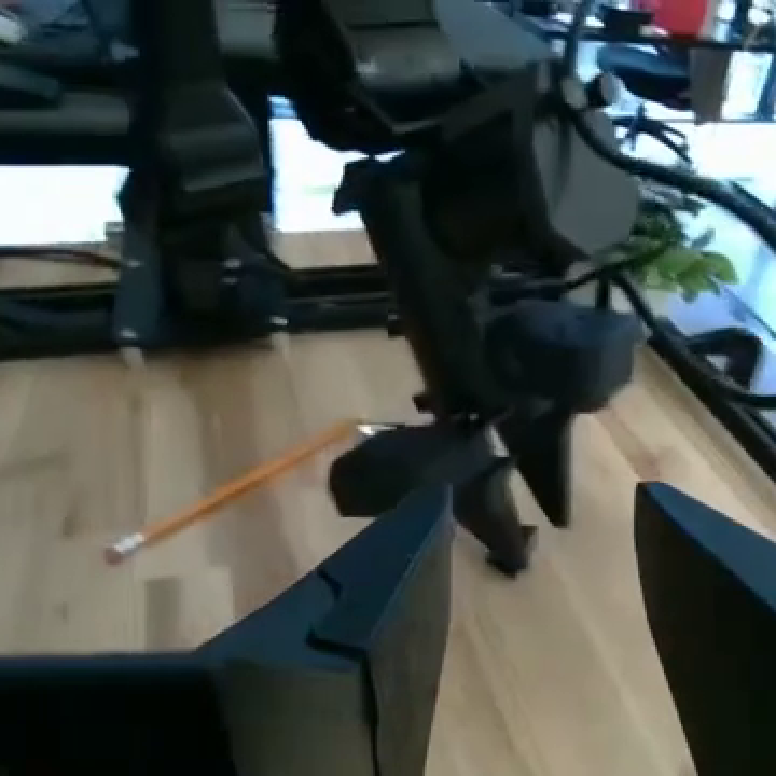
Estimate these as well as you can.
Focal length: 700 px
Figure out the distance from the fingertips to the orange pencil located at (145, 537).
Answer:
35.8 centimetres
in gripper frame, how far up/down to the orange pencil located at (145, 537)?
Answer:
down by 16.2 centimetres
